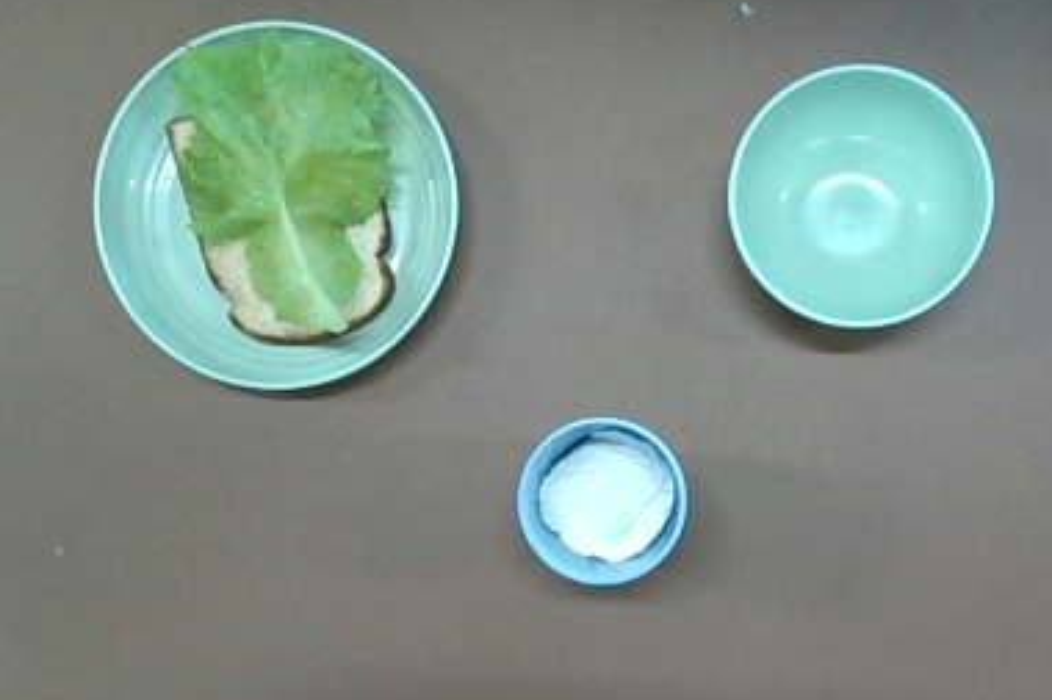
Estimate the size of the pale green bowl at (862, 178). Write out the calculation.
Physical size ≈ 13.5 cm
Opposite edges: (729, 196), (992, 196)
Apparent size = 992 - 729 = 263 px
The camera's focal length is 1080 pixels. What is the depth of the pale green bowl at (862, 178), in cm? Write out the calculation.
Distance = focal length × physical size / apparent size = 1080 × 13.5 / 263 = 55.4 cm
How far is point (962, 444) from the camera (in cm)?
60.4
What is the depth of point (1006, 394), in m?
0.602
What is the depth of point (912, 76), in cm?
54.8
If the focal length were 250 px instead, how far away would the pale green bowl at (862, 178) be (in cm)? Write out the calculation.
Distance = focal length × physical size / apparent size = 250 × 13.5 / 263 = 12.8 cm
